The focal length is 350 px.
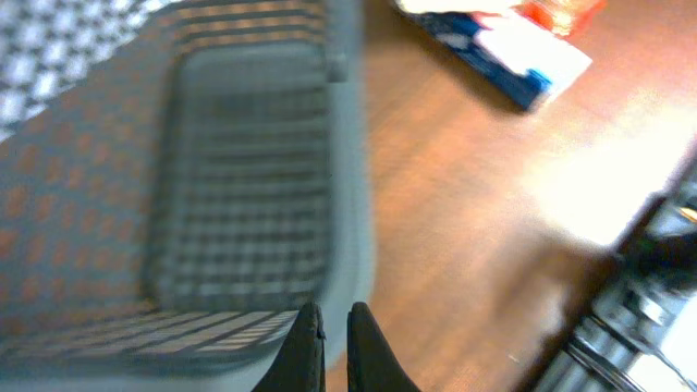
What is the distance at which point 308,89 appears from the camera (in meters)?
0.48

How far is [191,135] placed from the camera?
0.47 meters

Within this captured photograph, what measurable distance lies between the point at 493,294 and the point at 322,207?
225 mm

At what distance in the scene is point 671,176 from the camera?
1.421 ft

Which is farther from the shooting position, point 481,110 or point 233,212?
point 481,110

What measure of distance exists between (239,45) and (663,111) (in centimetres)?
58.4

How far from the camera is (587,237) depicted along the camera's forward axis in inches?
16.51

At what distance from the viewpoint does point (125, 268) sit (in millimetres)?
427

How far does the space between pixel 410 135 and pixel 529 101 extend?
0.521 ft

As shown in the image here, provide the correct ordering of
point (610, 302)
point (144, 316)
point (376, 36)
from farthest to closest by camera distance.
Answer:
point (376, 36)
point (144, 316)
point (610, 302)

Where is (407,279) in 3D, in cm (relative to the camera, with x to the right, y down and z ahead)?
(6.9, 9.9, 42.2)

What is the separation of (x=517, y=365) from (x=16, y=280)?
62.4 cm

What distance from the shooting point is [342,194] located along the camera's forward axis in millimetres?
170

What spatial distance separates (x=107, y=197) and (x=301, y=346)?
0.49 m

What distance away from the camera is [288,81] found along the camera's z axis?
486 mm

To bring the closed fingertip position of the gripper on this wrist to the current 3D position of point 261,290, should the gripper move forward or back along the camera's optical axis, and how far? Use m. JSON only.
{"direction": "forward", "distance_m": 0.310}

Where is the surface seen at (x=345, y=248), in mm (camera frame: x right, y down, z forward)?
(-2, 24, 161)

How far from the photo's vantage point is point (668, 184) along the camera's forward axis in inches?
16.95

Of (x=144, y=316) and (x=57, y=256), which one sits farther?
(x=57, y=256)

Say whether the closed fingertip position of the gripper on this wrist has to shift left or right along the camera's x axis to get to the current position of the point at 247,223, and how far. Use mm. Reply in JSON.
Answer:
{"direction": "left", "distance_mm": 123}

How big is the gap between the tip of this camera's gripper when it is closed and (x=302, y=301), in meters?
0.32

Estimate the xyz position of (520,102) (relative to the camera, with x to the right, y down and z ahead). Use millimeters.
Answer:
(228, -125, 470)

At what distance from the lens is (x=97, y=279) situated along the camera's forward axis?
0.43 metres

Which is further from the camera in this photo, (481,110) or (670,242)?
(481,110)

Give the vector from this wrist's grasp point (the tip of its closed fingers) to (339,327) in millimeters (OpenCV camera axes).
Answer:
(-3, 22, 54)

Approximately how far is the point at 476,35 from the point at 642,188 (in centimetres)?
28.1

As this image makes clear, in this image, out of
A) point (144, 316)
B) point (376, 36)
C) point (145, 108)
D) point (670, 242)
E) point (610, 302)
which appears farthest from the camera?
point (376, 36)
